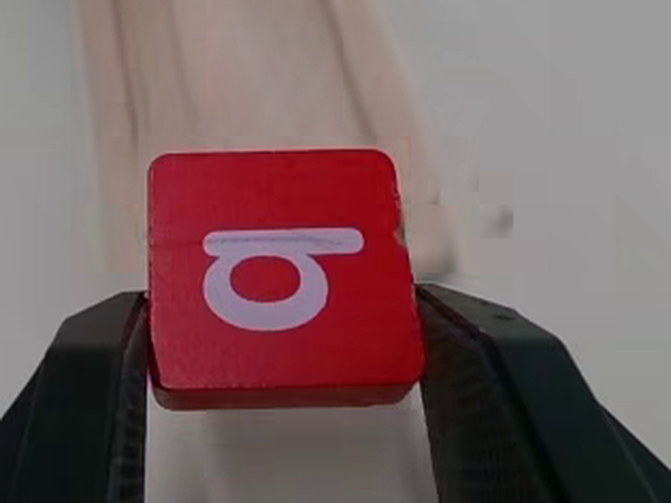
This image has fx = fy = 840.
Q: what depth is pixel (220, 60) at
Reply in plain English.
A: 0.169 m.
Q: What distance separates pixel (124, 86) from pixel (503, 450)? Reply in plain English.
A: Best guess: 0.115 m.
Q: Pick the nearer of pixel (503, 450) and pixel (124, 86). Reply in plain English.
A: The nearer one is pixel (503, 450).
